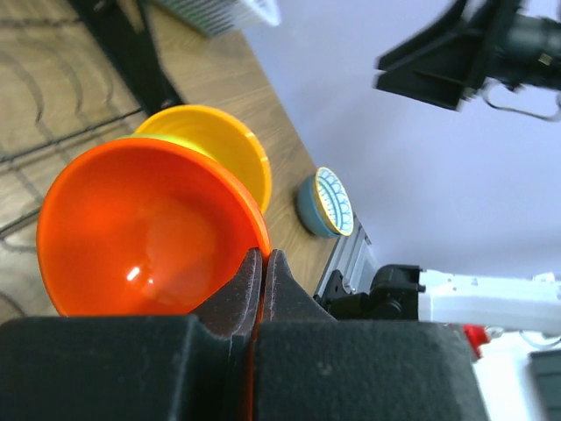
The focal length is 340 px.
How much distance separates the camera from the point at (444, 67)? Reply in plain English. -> I'd estimate 12.1 inches.
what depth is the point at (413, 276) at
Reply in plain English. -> Somewhere near 18.6 inches.
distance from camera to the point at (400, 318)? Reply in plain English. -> It's 17.5 inches away.
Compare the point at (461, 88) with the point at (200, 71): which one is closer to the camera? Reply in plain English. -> It looks like the point at (461, 88) is nearer.
